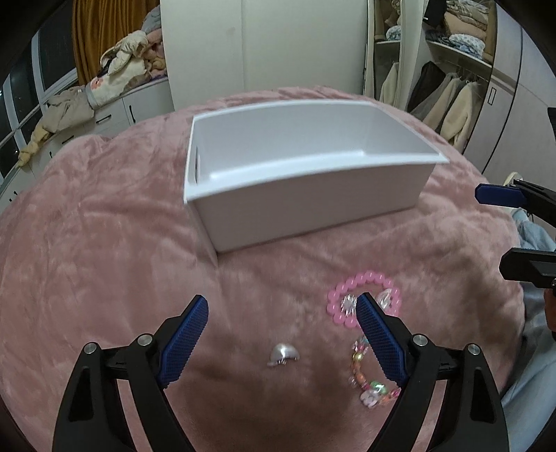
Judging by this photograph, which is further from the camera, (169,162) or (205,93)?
(205,93)

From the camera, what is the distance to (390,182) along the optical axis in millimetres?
204

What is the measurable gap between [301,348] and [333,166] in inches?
6.12

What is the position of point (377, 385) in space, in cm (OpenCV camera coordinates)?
(8.8, 13.1, 14.4)

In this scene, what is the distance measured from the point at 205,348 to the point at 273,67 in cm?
128.6

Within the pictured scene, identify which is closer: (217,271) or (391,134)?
(217,271)

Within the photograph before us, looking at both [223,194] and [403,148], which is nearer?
[223,194]

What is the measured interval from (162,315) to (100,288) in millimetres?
89

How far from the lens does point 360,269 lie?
21.3 cm

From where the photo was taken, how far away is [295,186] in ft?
0.57

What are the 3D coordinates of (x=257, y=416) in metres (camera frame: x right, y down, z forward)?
(-0.018, 0.139, 0.126)

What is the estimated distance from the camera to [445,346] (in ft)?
0.49

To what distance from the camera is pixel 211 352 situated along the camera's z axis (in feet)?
0.51

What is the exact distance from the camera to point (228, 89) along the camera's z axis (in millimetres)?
891

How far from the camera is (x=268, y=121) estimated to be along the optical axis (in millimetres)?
272

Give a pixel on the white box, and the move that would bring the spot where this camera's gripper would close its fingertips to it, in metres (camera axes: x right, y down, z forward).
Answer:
[306, 204], offset (0.025, -0.068, 0.067)

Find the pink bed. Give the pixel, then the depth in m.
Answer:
(104, 243), 0.205 m

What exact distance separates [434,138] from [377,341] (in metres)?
0.54

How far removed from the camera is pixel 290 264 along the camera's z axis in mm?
215
